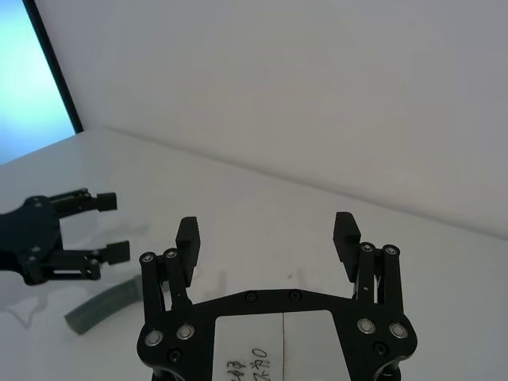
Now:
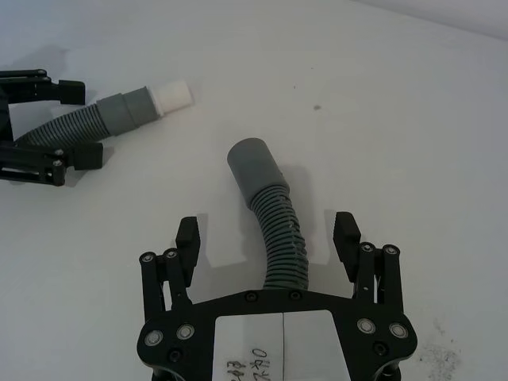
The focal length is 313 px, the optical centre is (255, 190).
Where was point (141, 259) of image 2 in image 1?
on the gripper
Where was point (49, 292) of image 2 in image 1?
out of view
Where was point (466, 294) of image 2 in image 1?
out of view
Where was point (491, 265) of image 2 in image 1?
out of view
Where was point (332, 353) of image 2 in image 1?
on the gripper
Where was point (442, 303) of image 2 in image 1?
out of view
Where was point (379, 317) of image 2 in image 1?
on the gripper
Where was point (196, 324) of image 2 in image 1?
on the gripper
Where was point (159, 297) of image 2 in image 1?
on the gripper
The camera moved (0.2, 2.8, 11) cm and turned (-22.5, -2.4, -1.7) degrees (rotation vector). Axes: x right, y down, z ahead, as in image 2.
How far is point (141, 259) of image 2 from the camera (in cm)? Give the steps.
In image 1: it moves with the camera, so can't triangulate
Estimated depth ≈ 14.7 cm
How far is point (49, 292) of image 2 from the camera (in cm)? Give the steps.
In image 1: out of view, so can't triangulate
Estimated depth ≈ 16.7 cm
